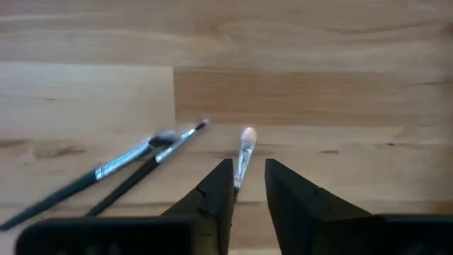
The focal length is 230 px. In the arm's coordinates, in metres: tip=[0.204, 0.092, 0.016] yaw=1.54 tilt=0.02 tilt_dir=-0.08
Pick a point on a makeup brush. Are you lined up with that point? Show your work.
Makeup brush: at (249, 133)
Going straight down, the gripper lands at: (247, 138)
Gap right in the image ≈ 0.001 m
Gap up in the image ≈ 0.003 m
Image right, in the arm's axes = (cos(yaw), sin(yaw)) = (cos(1.54), sin(1.54)) = (0.031, 1.000)
Image up, in the arm's axes = (-sin(yaw), cos(yaw)) = (-1.000, 0.031)
Move = gap right × image right + gap up × image up = 0.001 × (0.031, 1.000) + 0.003 × (-1.000, 0.031) = (-0.003, 0.001) m
Goal = tip + move = (0.204, 0.092) + (-0.003, 0.001) = (0.201, 0.093) m
Length of the move = √((-0.003)² + 0.001²) = 0.003 m
Lined up (within 0.02 m)? 0.003 < 0.02, so yes
